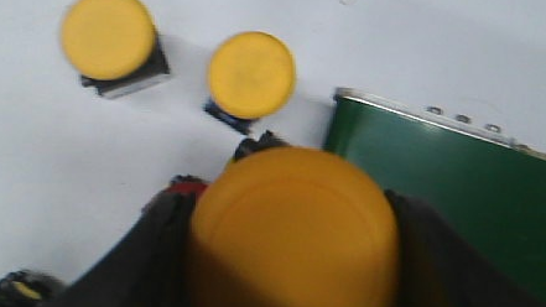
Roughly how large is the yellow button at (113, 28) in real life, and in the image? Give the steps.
Actual size ≈ 3.7 cm
Edge pixels: (75, 67), (139, 3)
Apparent size = sqrt((139 - 75)^2 + (67 - 3)^2) = 91 px
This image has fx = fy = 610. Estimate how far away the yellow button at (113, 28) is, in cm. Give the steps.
Depth = focal length * actual size / apparent size = 610 * 3.7 / 91 = 24.8 cm
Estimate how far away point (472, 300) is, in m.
0.082
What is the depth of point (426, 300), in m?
0.096
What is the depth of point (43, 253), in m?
0.304
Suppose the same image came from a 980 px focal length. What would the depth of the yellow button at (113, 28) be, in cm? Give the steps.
Depth = focal length * actual size / apparent size = 980 * 3.7 / 91 = 39.8 cm
